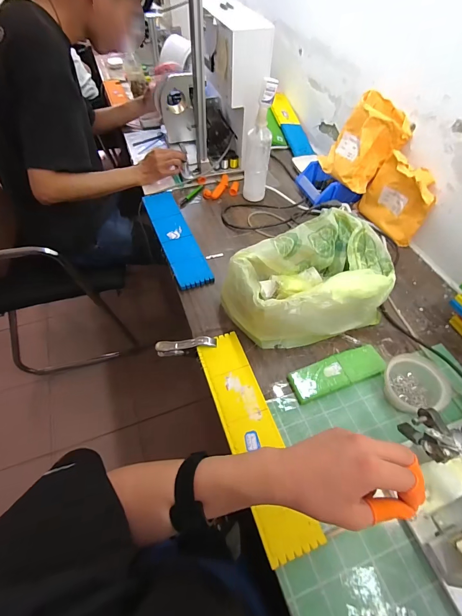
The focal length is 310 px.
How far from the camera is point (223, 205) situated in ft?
2.808

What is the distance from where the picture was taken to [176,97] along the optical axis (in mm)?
1005

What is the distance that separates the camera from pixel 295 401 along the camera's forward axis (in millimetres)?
534

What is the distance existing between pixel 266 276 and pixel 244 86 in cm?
49.3

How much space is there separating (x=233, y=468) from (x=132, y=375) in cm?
105.6

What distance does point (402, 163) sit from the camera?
69.5cm

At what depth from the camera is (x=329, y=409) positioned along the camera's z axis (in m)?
0.530

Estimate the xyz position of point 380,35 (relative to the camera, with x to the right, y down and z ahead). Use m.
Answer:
(0.351, -0.640, 0.724)

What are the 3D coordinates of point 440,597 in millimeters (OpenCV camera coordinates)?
(266, 366, 390)

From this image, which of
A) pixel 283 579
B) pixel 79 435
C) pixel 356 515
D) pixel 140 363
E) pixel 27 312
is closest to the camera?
pixel 356 515

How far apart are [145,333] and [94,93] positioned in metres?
1.145

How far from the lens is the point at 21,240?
2.912 ft

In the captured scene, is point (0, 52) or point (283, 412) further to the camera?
point (0, 52)

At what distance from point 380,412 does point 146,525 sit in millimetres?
404

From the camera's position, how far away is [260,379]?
0.558 meters

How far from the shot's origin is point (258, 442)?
48.3cm

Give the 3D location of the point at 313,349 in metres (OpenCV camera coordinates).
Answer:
(0.160, 0.080, 0.600)

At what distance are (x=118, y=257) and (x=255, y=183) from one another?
0.474 meters

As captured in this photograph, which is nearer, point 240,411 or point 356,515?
point 356,515

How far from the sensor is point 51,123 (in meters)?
0.712

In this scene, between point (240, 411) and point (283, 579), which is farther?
point (240, 411)

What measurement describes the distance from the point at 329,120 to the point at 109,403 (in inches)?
49.51

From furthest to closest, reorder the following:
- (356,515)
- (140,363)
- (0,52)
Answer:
(140,363), (0,52), (356,515)
